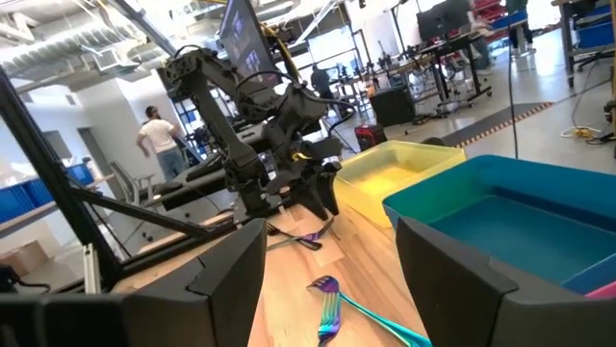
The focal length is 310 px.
<question>Which one is more distant from the lens: pixel column 251, row 110 or pixel column 442, row 175?
[a] pixel column 251, row 110
[b] pixel column 442, row 175</question>
<answer>a</answer>
<question>Between pixel column 533, row 266 and pixel column 450, row 39, which is at greater depth?
[a] pixel column 450, row 39
[b] pixel column 533, row 266</question>
<answer>a</answer>
<question>How much further from the camera does pixel column 105, row 86 appear to be than pixel column 266, row 87?
[a] 424.1 centimeters
[b] 791.7 centimeters</question>
<answer>a</answer>
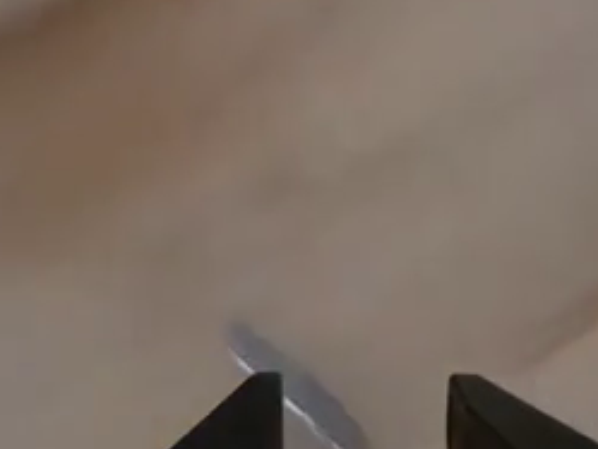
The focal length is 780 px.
<question>Between pixel column 445, row 123 and pixel column 73, row 3, which is at greater depth?
[a] pixel column 73, row 3
[b] pixel column 445, row 123</question>
<answer>b</answer>
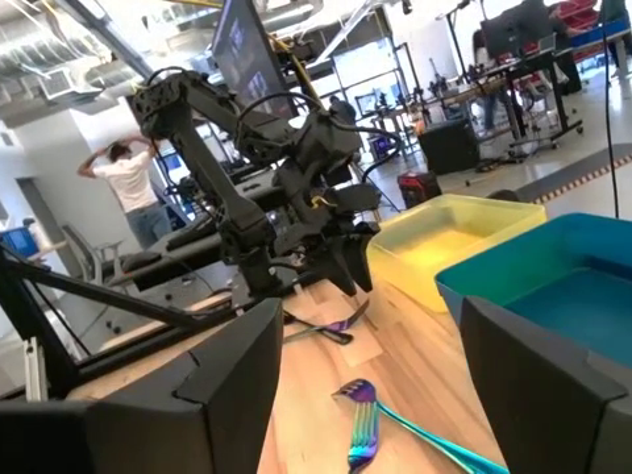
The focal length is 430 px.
<question>Between pixel column 576, row 49 and pixel column 545, row 108, which is at greater depth?
[a] pixel column 545, row 108
[b] pixel column 576, row 49</question>
<answer>a</answer>
